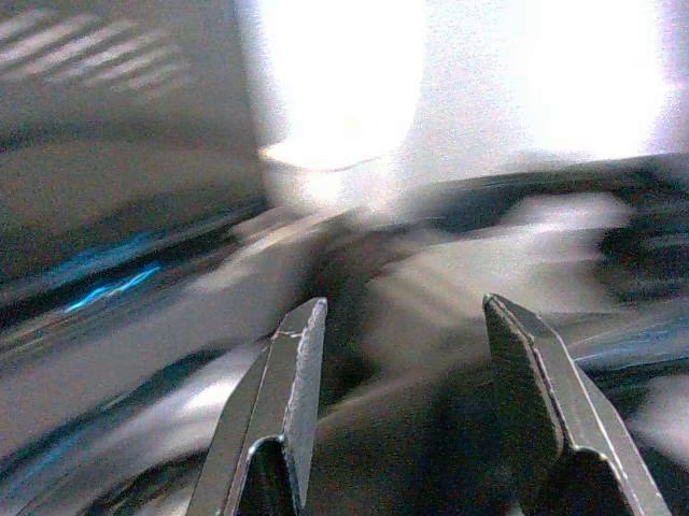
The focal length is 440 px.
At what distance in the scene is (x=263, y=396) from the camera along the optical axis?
0.074 metres

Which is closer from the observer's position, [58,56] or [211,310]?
[58,56]

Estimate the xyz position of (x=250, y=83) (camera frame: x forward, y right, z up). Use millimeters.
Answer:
(321, -72, 129)

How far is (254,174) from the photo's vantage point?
1.160 ft

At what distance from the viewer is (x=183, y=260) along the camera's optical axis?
32.6cm

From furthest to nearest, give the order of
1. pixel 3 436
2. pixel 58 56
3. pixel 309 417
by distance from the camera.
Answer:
pixel 3 436
pixel 58 56
pixel 309 417

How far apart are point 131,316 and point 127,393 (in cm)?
9.3

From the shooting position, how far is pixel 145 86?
10.93 inches

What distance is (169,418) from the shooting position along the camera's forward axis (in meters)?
0.409

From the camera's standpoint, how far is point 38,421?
297 mm

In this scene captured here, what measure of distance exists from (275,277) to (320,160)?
4.63 inches

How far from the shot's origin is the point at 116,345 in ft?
1.010

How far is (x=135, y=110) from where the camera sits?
0.917ft

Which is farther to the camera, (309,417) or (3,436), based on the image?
(3,436)

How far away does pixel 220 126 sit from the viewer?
0.321 m

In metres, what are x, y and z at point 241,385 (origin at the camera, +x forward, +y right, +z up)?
(0.077, -0.019, -0.023)

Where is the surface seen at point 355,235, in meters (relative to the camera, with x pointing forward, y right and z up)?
(0.355, 0.006, 0.017)

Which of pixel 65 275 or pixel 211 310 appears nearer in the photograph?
pixel 65 275

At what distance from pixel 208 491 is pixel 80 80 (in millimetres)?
272

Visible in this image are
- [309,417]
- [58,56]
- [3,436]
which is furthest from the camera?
[3,436]

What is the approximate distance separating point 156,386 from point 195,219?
155mm

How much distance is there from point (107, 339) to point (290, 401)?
0.279 meters

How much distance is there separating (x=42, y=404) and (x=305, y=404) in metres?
0.301
